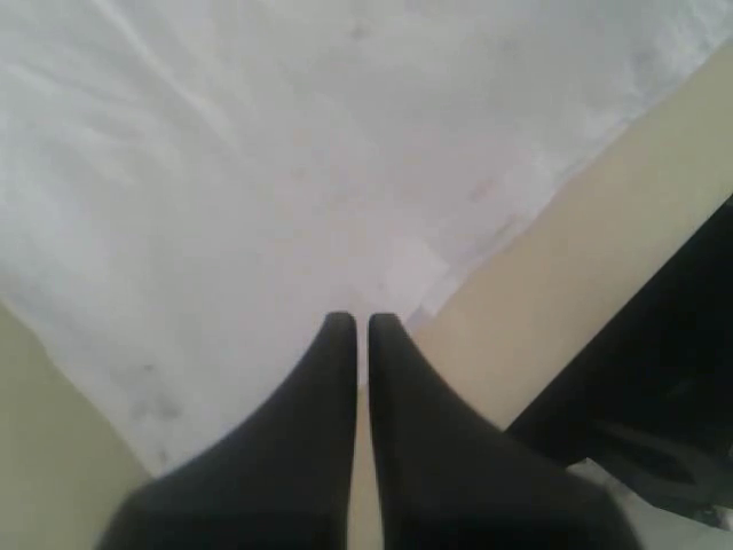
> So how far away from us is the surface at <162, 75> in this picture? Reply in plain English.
From the lens, the surface at <162, 75> is about 17.9 cm away.
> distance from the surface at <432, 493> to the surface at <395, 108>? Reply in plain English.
Straight-line distance, the surface at <432, 493> to the surface at <395, 108>: 16.9 cm.
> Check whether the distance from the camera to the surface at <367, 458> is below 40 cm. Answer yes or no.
yes
